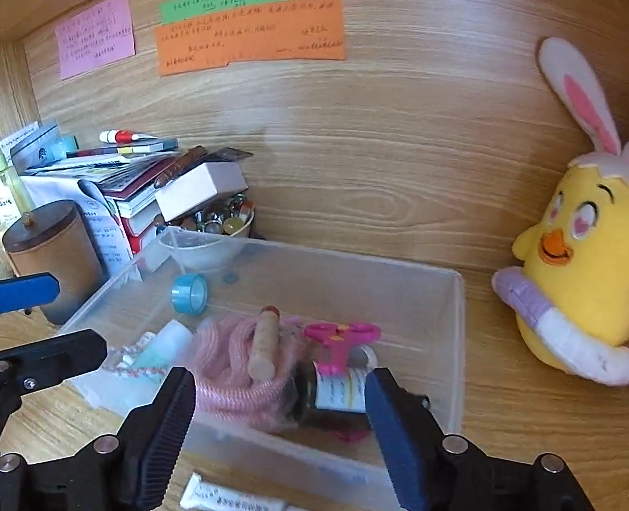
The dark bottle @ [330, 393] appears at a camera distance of 174 millimetres.
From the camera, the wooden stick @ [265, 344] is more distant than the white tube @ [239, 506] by 49 millimetres.
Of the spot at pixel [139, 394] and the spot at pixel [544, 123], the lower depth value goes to the spot at pixel [139, 394].
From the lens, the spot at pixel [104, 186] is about 295 millimetres away.
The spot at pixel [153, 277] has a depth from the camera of 290 millimetres.
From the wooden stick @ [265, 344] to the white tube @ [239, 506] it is 100 millimetres.
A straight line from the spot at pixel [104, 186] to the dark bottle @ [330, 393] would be 284 millimetres long.
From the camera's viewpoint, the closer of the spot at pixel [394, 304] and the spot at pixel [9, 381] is the spot at pixel [9, 381].
